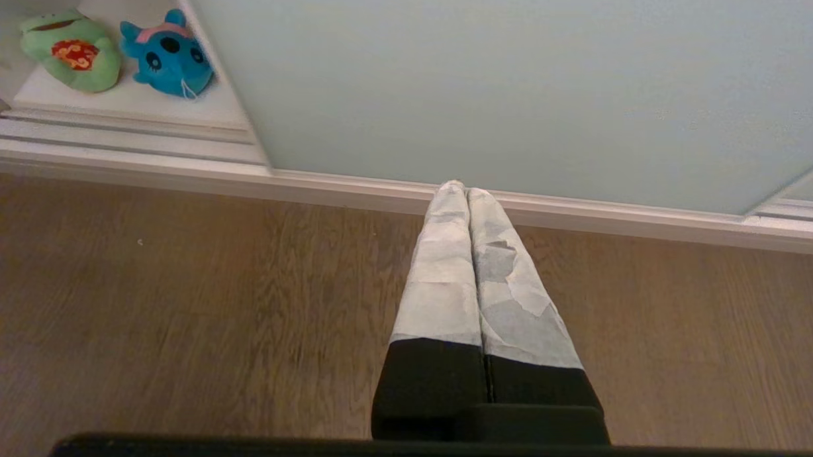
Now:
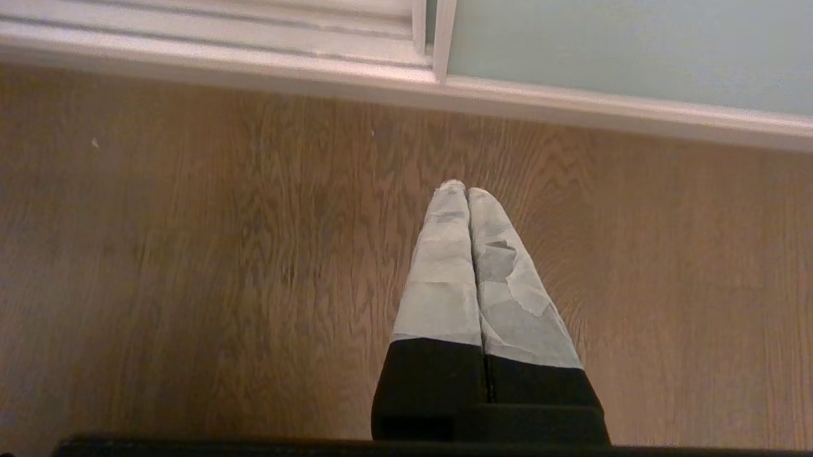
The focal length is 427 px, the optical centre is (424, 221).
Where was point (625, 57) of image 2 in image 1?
[570, 168]
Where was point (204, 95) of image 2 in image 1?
[237, 204]
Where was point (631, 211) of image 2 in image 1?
[598, 297]
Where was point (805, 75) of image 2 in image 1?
[707, 180]
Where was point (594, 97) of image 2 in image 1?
[553, 201]
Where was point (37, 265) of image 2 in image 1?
[66, 348]
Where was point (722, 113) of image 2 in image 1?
[656, 212]
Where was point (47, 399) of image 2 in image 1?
out of view
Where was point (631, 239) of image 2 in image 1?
[600, 321]
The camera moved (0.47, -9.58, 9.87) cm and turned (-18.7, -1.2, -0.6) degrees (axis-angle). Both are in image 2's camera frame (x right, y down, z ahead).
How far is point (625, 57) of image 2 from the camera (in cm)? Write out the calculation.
Same point in image 1: (570, 168)
Lens distortion: small
Corrected for the turn = (570, 168) rotated by (18.7, 1.2, 0.6) degrees = (597, 16)
Disparity in y = 16 - 57 = -41 px
Pixels from centre = 16 - 221 = -205 px
Depth = (focal length × move down - pixels from centre × move ahead) / disparity = (427 × (-9.58) - (-205) × 9.87) / (-41) = (-4090.66 - (-2023.35)) / (-41) = -2067.31 / (-41) = 50.4 cm
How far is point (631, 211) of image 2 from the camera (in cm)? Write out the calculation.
Same point in image 1: (598, 297)
Lens distortion: small
Corrected for the turn = (598, 297) rotated by (18.7, 1.2, 0.6) degrees = (608, 158)
Disparity in y = 158 - 211 = -53 px
Pixels from centre = 158 - 221 = -63 px
Depth = (focal length × move down - pixels from centre × move ahead) / disparity = (427 × (-9.58) - (-63) × 9.87) / (-53) = (-4090.66 - (-621.81)) / (-53) = -3468.85 / (-53) = 65.5 cm
